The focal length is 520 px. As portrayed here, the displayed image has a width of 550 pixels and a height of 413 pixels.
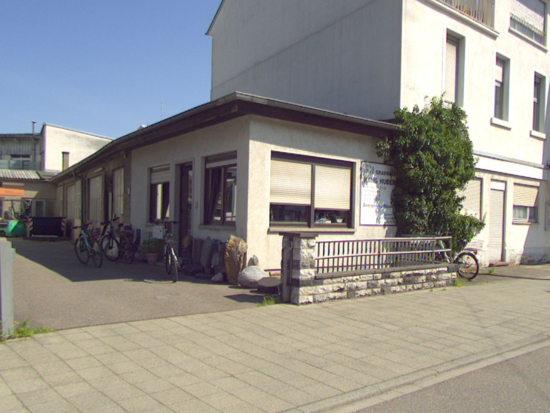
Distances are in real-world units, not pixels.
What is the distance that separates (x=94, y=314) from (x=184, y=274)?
3614mm

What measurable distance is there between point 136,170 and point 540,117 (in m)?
14.5

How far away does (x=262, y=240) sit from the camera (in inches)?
324

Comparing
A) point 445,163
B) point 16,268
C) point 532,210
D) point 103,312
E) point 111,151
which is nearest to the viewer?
point 103,312

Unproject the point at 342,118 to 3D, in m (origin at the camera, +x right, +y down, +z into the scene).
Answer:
(1.47, -1.85, 11.61)

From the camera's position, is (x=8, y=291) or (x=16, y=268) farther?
(x=16, y=268)

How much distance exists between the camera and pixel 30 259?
46.0 ft

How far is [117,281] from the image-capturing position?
985 centimetres

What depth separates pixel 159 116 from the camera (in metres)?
11.5

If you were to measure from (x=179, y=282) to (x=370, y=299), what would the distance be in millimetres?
3656

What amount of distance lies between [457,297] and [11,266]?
379 inches

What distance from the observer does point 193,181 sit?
38.5 ft

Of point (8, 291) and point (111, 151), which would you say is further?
point (111, 151)

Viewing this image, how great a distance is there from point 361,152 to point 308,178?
179 cm

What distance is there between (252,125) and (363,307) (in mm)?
4058

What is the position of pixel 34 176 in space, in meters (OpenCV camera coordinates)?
(-15.61, -1.84, 33.56)

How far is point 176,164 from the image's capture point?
11.8 meters

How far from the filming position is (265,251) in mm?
8264

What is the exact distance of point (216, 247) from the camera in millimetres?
9744

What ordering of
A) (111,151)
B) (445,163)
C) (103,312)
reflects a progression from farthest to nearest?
(111,151)
(445,163)
(103,312)

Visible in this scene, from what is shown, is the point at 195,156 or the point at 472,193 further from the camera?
the point at 472,193

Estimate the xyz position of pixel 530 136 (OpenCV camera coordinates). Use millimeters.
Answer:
(8885, -2338, 18718)

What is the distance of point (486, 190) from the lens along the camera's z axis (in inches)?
663
